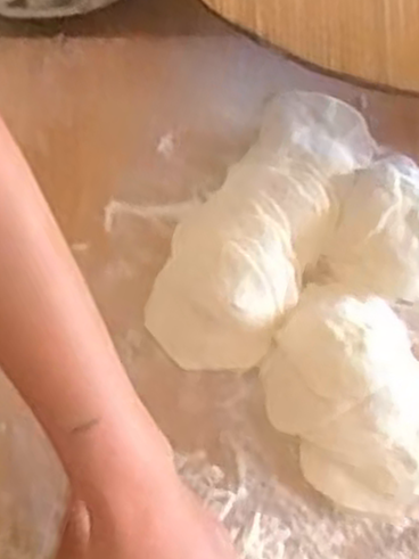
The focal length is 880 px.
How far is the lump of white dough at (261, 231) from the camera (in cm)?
61.6
